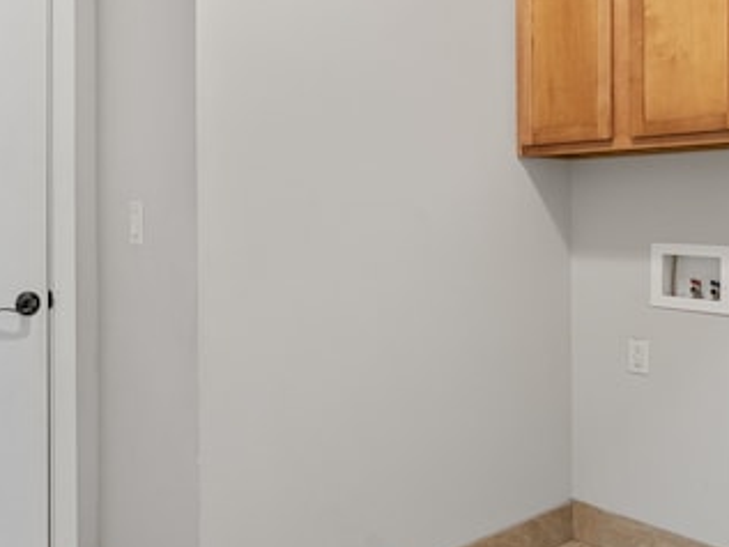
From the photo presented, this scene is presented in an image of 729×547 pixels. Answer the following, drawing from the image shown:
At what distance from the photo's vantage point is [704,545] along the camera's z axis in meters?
2.48

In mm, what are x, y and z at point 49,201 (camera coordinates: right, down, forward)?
(-904, -211, 2153)

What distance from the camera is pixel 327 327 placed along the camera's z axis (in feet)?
6.76

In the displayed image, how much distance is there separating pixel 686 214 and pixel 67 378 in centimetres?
196

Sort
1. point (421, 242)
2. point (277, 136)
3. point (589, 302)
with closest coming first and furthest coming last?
1. point (277, 136)
2. point (421, 242)
3. point (589, 302)

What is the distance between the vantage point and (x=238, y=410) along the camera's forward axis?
1894 mm

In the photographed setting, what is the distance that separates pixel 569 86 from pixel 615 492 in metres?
1.40

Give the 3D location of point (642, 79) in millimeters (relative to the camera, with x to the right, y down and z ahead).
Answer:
(792, -558, 2163)

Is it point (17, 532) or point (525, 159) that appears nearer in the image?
point (17, 532)

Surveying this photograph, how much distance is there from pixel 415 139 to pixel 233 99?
0.62 meters

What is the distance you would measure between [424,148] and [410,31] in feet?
1.13

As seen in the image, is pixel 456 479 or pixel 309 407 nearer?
pixel 309 407

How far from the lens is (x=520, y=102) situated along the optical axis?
2.49 metres

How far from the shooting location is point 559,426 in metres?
2.80

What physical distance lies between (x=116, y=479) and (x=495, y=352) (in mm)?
1224

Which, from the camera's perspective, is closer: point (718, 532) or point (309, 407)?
point (309, 407)

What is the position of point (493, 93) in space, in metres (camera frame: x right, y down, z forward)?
(0.42, -0.59, 2.44)

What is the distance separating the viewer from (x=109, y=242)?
86.8 inches

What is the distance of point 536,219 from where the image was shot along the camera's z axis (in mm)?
2647

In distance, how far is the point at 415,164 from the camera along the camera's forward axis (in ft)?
7.35

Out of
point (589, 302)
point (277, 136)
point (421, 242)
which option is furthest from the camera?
point (589, 302)

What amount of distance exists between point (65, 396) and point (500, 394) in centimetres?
135

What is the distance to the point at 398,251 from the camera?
7.28 feet
